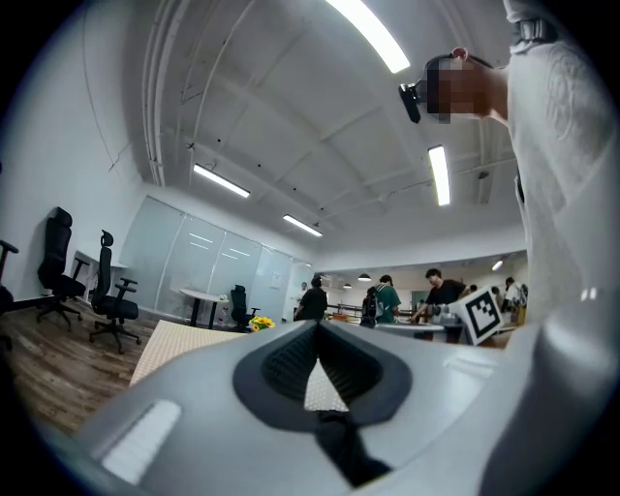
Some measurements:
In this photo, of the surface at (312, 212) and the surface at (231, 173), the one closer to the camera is the surface at (231, 173).
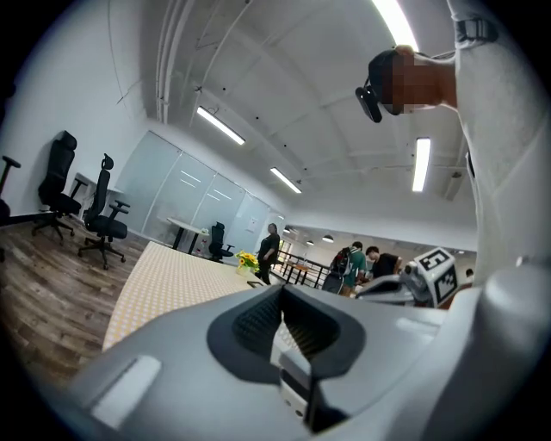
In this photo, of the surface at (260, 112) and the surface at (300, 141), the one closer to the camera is the surface at (260, 112).
